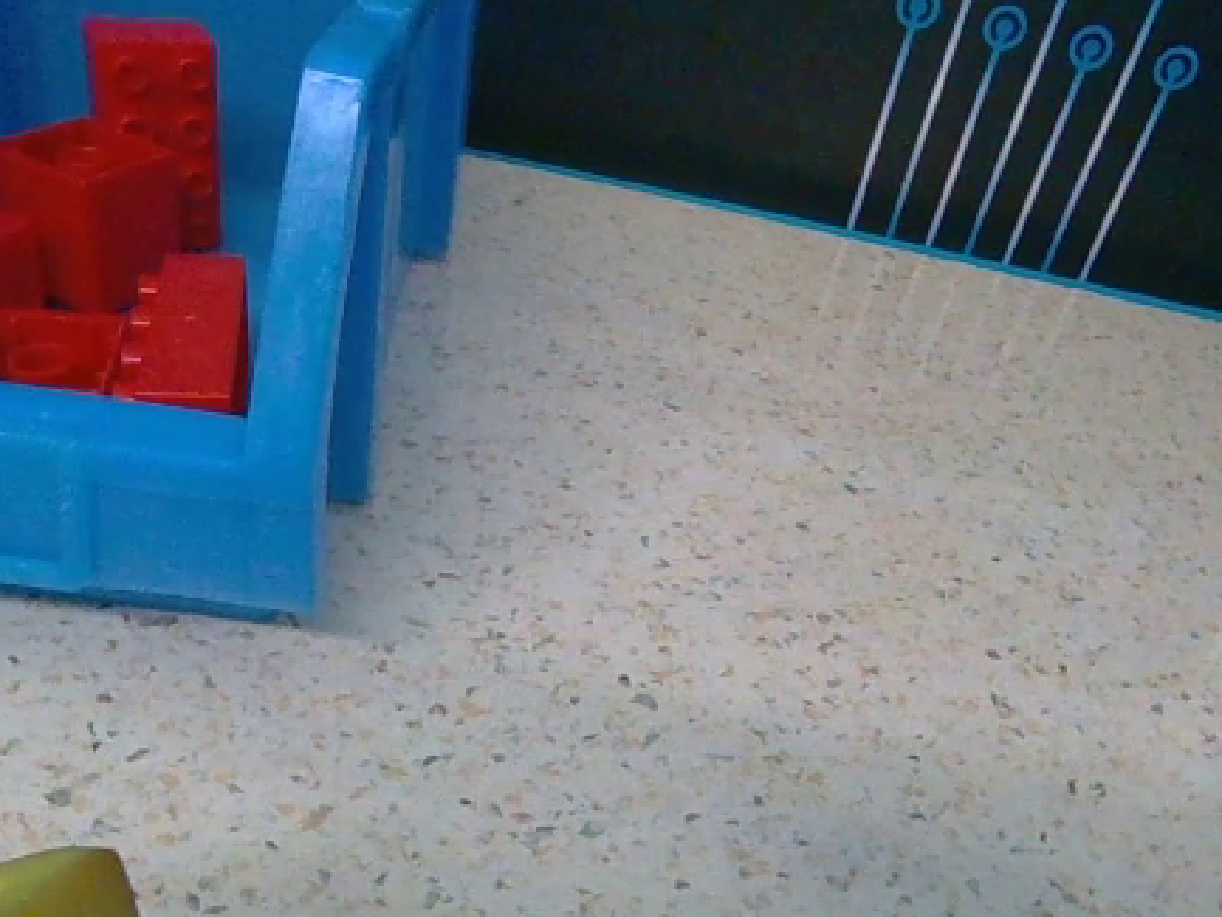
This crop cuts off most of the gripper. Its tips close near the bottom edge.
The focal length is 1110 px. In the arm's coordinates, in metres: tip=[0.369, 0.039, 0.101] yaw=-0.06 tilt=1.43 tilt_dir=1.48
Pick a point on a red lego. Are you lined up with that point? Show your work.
Red lego: pixel (100, 187)
Spot straight below the gripper: below the picture
Offset right in the picture ~ -0.140 m
Offset up in the picture ~ 0.216 m
Picture right, in the arm's axes = (cos(yaw), sin(yaw)) = (cos(-0.06), sin(-0.06)) = (0.998, -0.060)
Picture up, in the arm's axes = (-sin(yaw), cos(yaw)) = (0.060, 0.998)
Move = offset right * picture right + offset up * picture up = -0.140 * (0.998, -0.060) + 0.216 * (0.060, 0.998) = (-0.127, 0.224) m
New position = tip + move = (0.369, 0.039) + (-0.127, 0.224) = (0.242, 0.263) m
Length of the move = sqrt((-0.127)**2 + 0.224**2) = 0.257 m
Lined up (within 0.02 m)? 0.257 >= 0.02, so no
